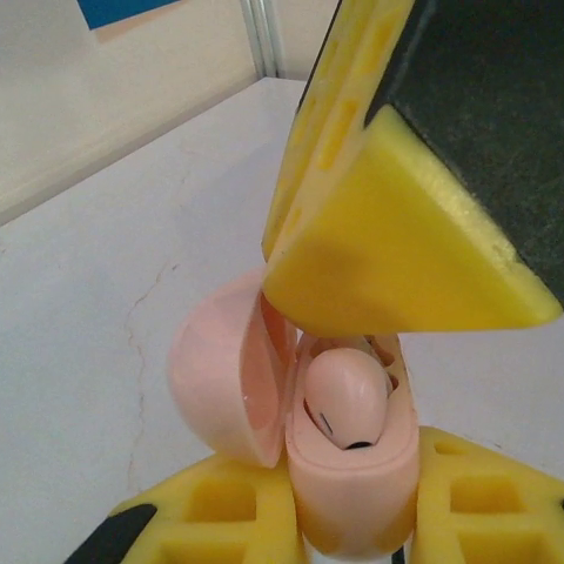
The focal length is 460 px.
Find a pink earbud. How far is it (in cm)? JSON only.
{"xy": [346, 403], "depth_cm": 6.5}
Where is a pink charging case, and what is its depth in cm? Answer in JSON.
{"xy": [351, 499], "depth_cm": 6.2}
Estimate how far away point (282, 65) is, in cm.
75.7
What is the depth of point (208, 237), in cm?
41.2
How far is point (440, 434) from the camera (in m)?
0.081
